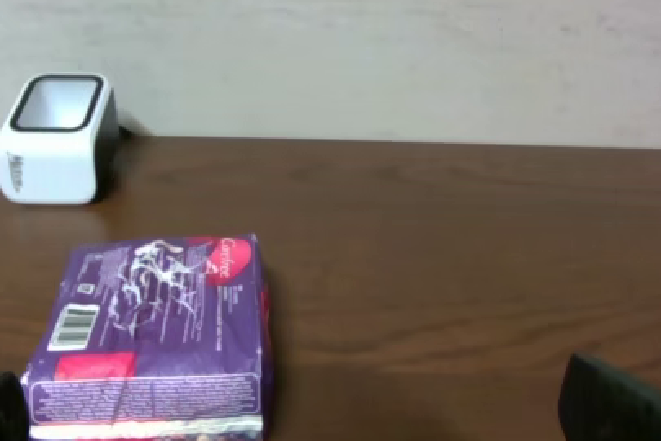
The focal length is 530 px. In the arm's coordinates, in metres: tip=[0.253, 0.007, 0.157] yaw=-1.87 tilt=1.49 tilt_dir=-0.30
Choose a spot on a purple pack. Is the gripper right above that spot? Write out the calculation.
Purple pack: pixel (147, 376)
Going straight down, the gripper lands: below the picture
Error right in the picture ~ -0.061 m
Error up in the picture ~ 0.111 m
Picture right, in the arm's axes = (cos(yaw), sin(yaw)) = (cos(-1.87), sin(-1.87)) = (-0.295, -0.956)
Picture up, in the arm's axes = (-sin(yaw), cos(yaw)) = (0.956, -0.295)
Move = error right * picture right + error up * picture up = -0.061 * (-0.295, -0.956) + 0.111 * (0.956, -0.295) = (0.124, 0.026) m
Target = tip + move = (0.253, 0.007) + (0.124, 0.026) = (0.377, 0.033) m
Distance to move = sqrt(0.124**2 + 0.026**2) = 0.127 m
Lined up (within 0.02 m)? 0.127 >= 0.02, so no
